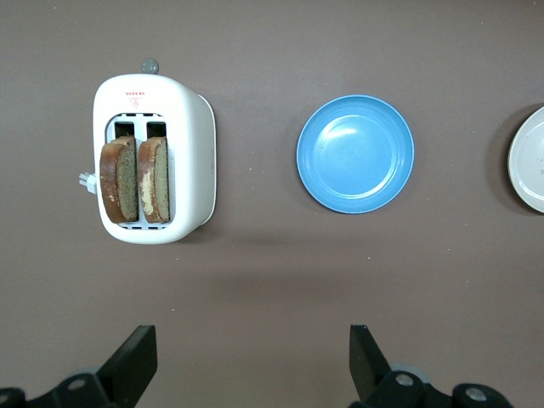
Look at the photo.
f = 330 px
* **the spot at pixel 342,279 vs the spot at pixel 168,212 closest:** The spot at pixel 168,212.
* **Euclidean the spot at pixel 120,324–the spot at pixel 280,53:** 57.5 cm.
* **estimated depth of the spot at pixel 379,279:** 60.6 cm.
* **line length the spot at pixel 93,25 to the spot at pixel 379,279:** 66.5 cm.
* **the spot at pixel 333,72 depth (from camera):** 55.3 cm.
